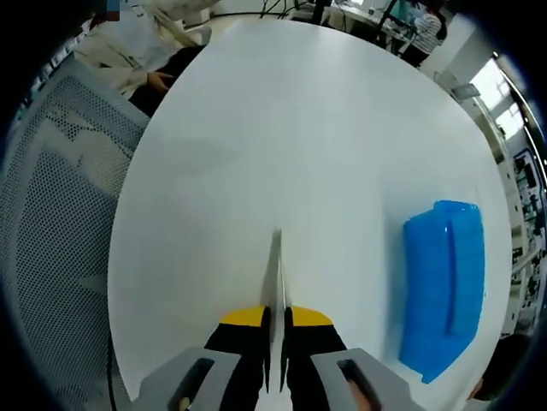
[INFO] measured depth of the spot at (346, 167): 15.5 centimetres
[INFO] the spot at (164, 221) range from camera: 12.8 centimetres
[INFO] the spot at (120, 225) distance from lens: 12.2 centimetres
[INFO] farther object (the spot at (224, 114) | the spot at (405, 94)): The spot at (405, 94)
[INFO] depth to the spot at (232, 119): 15.5 centimetres
[INFO] viewer distance to the spot at (291, 93): 17.2 centimetres
[INFO] Euclidean the spot at (232, 119)–the spot at (346, 167): 12.0 centimetres
